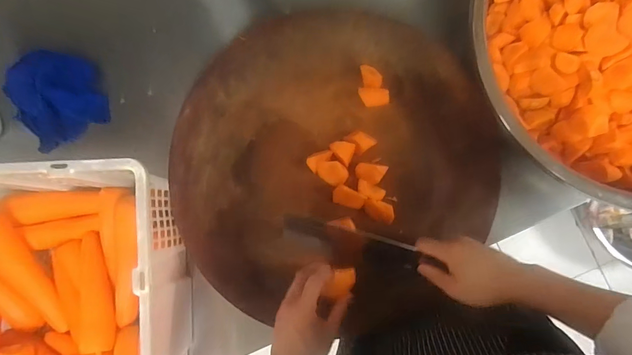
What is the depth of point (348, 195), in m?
0.519
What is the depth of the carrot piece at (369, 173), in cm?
53.0
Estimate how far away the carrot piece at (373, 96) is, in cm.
53.3
